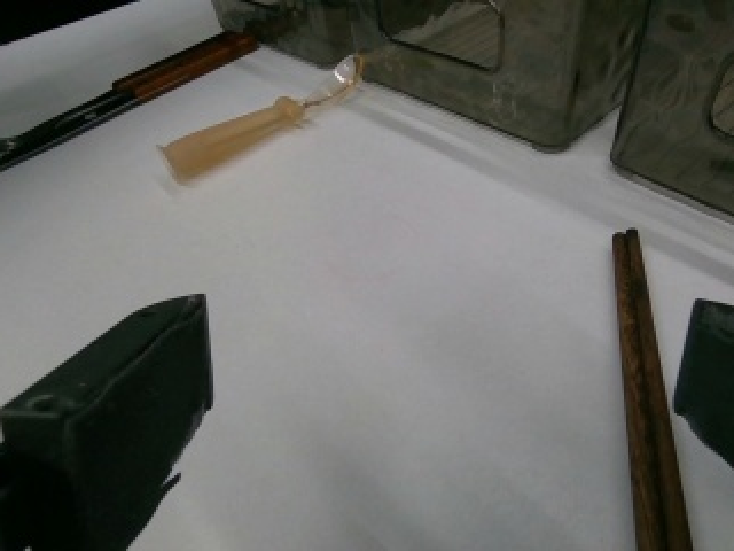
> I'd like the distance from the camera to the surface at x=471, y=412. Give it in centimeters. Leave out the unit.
15.0
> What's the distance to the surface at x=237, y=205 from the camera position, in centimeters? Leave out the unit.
24.3
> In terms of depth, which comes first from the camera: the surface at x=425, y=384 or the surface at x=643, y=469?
surface at x=643, y=469
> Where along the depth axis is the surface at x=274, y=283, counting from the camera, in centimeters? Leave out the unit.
20.3
